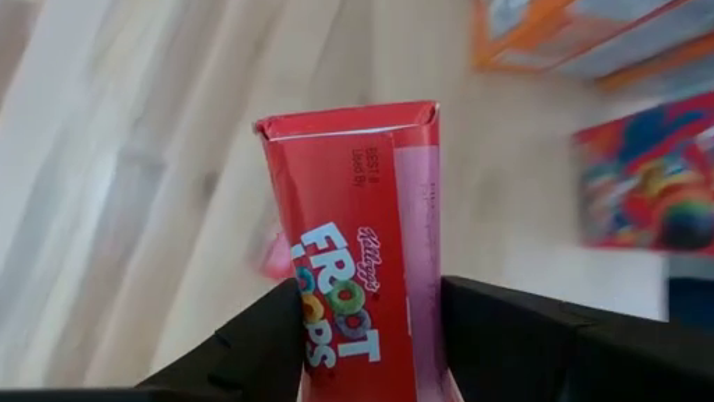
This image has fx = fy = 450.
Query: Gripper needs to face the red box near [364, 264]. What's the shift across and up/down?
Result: left 0.2 cm / up 1.5 cm
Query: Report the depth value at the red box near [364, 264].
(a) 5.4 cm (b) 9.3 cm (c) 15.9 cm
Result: (b)
